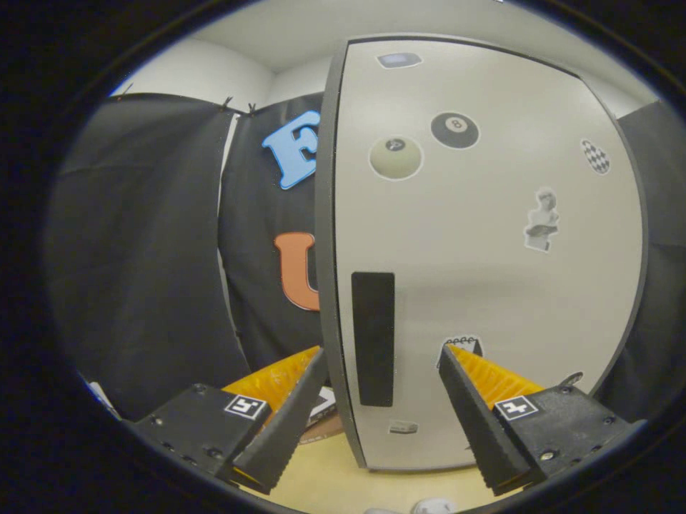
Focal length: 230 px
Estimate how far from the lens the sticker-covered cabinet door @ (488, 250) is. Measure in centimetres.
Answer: The sticker-covered cabinet door @ (488, 250) sits about 16.1 cm away.
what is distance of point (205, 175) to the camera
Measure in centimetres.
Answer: That's 76.5 cm.
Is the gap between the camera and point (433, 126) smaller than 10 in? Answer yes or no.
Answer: yes
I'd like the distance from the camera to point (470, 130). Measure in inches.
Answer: Close to 6.0 in.
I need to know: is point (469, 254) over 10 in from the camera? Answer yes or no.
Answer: no
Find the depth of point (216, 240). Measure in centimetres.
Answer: Approximately 82.7 cm.
